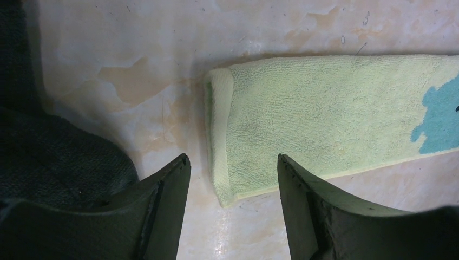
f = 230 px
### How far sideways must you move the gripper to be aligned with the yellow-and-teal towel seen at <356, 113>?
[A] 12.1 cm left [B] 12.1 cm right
B

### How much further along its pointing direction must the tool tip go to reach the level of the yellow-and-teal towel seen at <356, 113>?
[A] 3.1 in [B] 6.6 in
A

